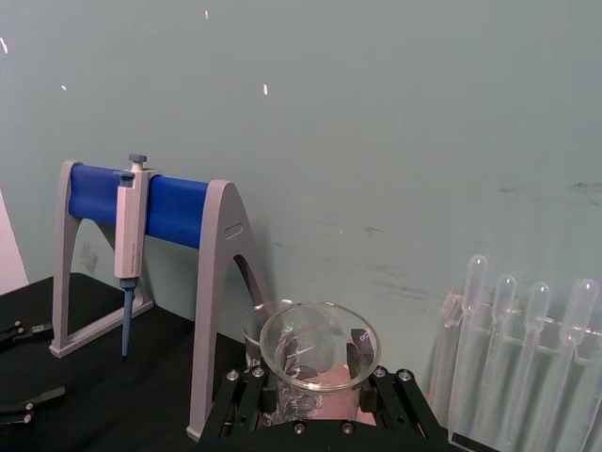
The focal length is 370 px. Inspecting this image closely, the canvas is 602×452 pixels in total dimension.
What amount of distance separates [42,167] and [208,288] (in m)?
0.605

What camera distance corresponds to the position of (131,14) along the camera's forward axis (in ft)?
1.608

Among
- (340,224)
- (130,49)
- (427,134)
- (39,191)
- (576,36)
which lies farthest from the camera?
(39,191)

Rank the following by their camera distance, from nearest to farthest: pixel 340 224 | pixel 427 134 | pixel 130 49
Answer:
pixel 427 134 < pixel 340 224 < pixel 130 49

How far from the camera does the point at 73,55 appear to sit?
0.583 meters

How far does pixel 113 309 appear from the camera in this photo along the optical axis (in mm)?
663

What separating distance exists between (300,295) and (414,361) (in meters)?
0.155

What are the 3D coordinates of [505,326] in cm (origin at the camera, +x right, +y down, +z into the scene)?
(19.2, 9.3, 34.1)

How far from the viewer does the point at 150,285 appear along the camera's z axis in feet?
2.162

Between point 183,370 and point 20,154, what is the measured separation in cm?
63.1

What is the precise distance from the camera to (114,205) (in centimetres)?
45.7

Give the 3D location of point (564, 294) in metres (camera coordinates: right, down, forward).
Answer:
(0.224, 0.057, 0.308)

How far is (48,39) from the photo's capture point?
0.607 metres

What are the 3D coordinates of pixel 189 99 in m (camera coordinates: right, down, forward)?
(-0.141, -0.164, 0.477)

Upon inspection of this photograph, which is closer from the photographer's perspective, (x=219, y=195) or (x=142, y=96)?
(x=219, y=195)

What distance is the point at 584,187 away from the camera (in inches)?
11.06

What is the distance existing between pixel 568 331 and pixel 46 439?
525mm

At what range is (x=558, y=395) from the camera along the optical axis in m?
0.335

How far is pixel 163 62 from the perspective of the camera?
1.588ft

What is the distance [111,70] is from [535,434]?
0.695 m

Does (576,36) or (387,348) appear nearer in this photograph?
(576,36)

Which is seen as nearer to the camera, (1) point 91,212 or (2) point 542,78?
(2) point 542,78

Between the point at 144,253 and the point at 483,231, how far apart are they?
53.5 cm
